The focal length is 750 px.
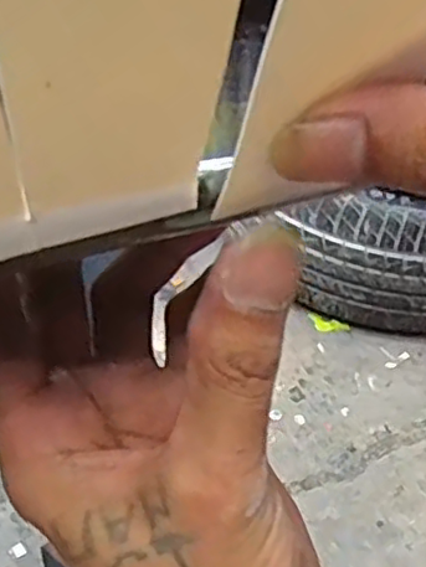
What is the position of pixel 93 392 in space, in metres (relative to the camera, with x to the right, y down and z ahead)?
(-0.034, 0.032, 0.218)

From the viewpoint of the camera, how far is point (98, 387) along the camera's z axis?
0.724 ft

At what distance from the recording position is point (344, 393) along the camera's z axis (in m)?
1.174

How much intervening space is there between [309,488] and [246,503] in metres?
0.892

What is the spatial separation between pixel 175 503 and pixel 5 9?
0.375ft

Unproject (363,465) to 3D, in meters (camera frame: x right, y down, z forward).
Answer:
(0.219, 0.267, 1.069)

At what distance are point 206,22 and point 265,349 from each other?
74 mm

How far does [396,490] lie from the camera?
1014 millimetres

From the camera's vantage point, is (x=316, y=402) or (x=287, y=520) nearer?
(x=287, y=520)

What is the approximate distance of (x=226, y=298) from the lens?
0.168 metres

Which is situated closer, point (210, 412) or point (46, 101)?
point (46, 101)

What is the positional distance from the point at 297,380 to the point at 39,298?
0.990 meters

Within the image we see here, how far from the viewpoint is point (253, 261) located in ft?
0.543

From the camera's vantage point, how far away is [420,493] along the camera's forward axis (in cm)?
102.1

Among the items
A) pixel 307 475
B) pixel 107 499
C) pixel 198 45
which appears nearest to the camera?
pixel 198 45

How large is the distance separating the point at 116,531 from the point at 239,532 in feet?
0.104

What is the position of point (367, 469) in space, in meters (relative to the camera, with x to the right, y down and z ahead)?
(0.221, 0.268, 1.051)

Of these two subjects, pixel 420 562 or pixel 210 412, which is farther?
pixel 420 562

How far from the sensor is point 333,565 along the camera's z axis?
0.927 m

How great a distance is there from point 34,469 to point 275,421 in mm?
954

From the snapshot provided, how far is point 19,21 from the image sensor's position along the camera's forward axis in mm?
113

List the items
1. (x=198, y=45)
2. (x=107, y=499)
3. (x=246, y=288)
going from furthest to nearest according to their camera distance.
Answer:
(x=107, y=499) > (x=246, y=288) > (x=198, y=45)

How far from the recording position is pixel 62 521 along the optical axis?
0.616 ft
